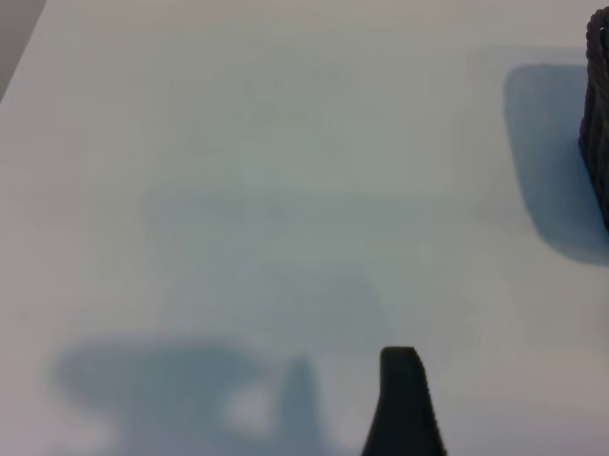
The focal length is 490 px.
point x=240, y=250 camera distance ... 0.332m.
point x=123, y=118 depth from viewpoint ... 0.389m.
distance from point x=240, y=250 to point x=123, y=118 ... 0.153m.
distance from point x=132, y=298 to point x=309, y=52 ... 0.256m.
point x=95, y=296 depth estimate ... 0.312m.
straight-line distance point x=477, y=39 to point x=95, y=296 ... 0.381m.
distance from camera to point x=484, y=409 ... 0.282m.
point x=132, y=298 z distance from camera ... 0.312m.
